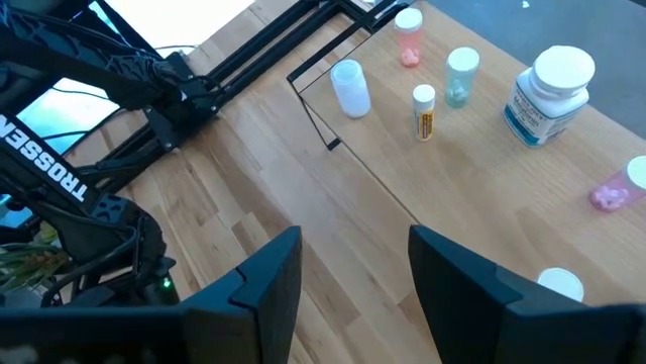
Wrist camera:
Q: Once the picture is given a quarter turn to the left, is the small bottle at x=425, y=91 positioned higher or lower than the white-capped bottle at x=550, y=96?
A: Lower.
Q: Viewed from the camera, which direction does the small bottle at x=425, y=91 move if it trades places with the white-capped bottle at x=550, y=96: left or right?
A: Right.
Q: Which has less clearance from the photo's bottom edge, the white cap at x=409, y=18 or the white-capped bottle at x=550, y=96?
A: The white-capped bottle.
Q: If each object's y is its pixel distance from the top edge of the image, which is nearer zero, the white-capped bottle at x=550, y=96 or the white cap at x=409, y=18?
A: The white cap.
